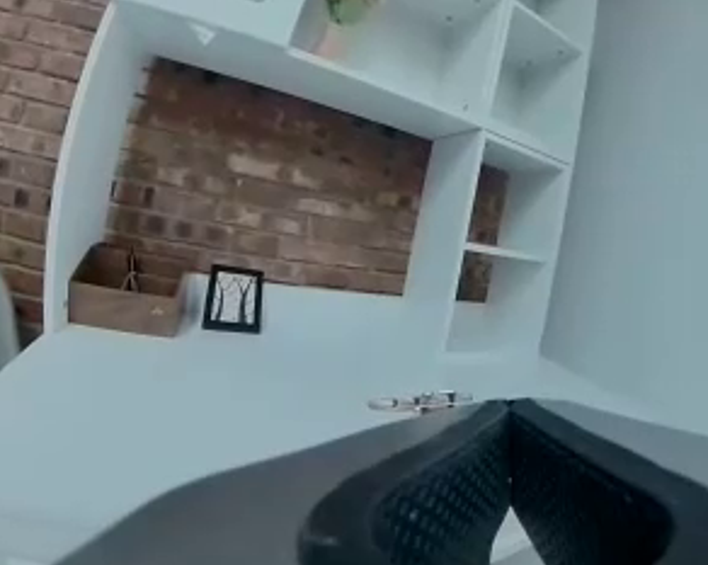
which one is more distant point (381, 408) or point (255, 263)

Point (255, 263).

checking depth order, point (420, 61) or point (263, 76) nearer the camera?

Point (263, 76).

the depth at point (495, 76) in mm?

670 mm.

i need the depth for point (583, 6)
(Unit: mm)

715 mm.

